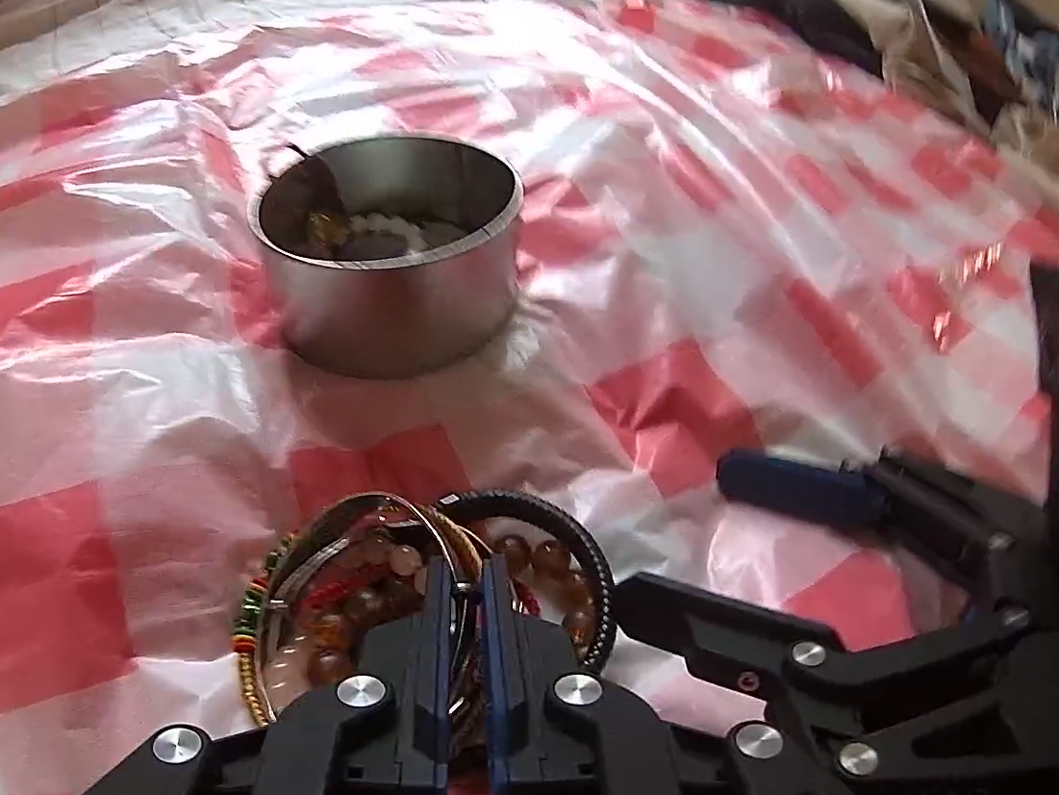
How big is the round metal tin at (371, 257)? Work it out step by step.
Physical size ~ 8.6 cm
Endpoints: (261, 257), (516, 257)
Size in pixels = 516 - 261 = 255 px
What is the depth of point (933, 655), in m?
0.082
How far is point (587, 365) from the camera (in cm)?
21.5
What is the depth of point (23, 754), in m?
0.103
